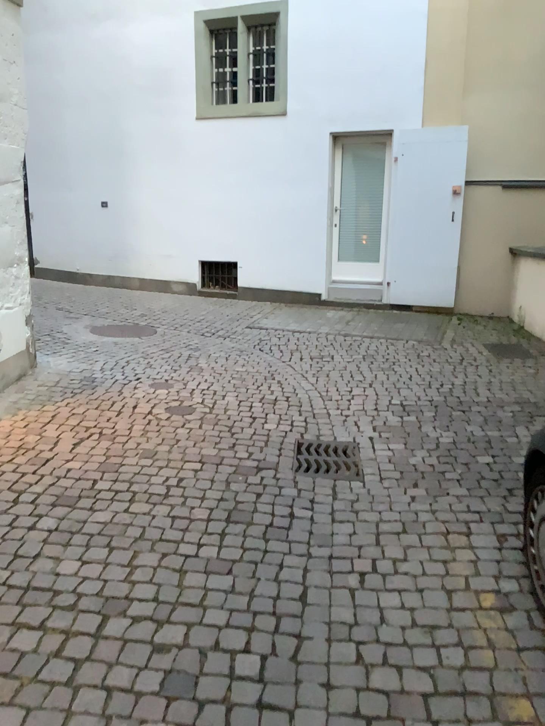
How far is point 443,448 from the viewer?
3656 millimetres

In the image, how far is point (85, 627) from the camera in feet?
6.56

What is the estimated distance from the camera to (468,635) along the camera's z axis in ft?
6.58

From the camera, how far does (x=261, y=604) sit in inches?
85.8

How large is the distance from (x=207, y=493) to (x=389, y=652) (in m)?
1.31

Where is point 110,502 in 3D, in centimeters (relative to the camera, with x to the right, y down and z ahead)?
(-76, 70, 287)

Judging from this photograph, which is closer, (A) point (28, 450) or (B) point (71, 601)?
(B) point (71, 601)

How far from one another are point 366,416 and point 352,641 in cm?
229

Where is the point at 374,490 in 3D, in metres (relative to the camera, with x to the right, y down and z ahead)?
(0.53, 0.70, 3.12)

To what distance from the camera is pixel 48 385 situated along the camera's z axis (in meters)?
4.50

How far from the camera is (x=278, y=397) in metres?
4.55

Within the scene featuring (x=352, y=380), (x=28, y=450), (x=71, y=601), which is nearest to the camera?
(x=71, y=601)

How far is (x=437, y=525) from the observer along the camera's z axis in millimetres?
2736

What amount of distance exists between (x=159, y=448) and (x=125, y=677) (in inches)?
71.3

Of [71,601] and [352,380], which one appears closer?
[71,601]

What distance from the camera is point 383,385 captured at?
4.82 metres

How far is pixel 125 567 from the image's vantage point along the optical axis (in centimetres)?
236

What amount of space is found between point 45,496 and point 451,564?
1873 mm

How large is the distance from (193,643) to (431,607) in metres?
0.85

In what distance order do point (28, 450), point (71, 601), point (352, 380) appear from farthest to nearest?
point (352, 380) → point (28, 450) → point (71, 601)

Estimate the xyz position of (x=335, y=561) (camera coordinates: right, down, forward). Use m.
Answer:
(0.26, 0.84, 2.46)

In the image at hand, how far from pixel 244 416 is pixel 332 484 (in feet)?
3.63
